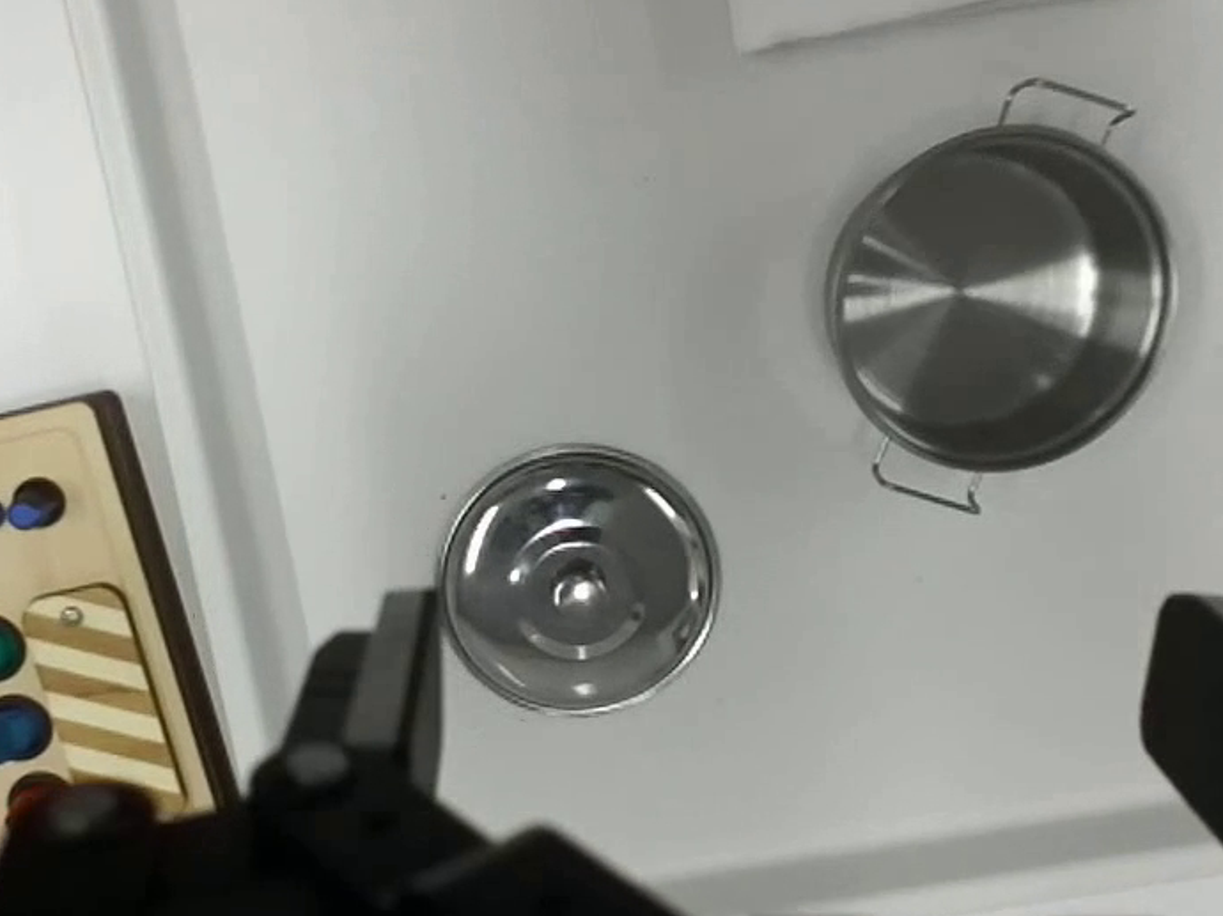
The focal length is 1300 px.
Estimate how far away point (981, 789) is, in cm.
45.3
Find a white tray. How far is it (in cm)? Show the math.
Location: (482, 199)
Opposite edges: (853, 38), (853, 897)
Size in the image = 897 − 38 = 859 px
Actual size ≈ 28.6 cm
Distance from the camera = focal length × actual size ÷ size in the image = 1300 × 28.6 ÷ 859 = 43.3 cm
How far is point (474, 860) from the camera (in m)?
0.096
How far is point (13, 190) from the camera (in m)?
0.413
